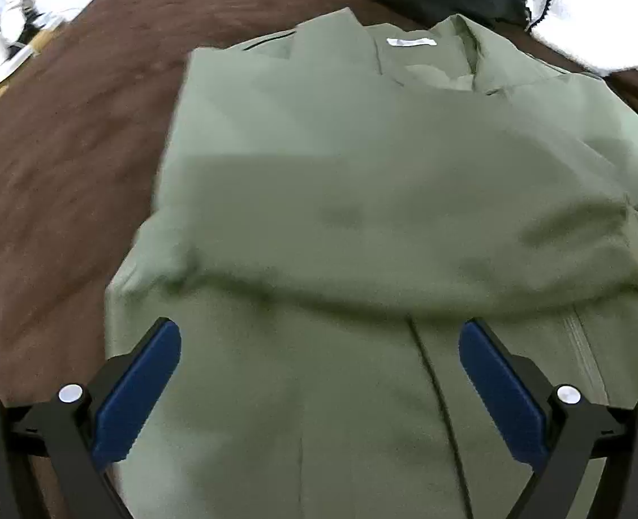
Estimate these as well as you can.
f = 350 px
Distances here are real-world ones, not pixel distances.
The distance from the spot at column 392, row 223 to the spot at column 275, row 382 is 11.3 centimetres.
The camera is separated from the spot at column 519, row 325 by 17.5 centimetres.
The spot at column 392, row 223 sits 20.3 centimetres from the camera.
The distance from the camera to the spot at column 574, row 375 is 15.8 centimetres.
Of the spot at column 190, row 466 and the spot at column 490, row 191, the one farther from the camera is the spot at column 490, row 191.
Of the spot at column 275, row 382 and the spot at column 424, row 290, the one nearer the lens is the spot at column 275, row 382.
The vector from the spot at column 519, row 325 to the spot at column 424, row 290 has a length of 6.3 centimetres.
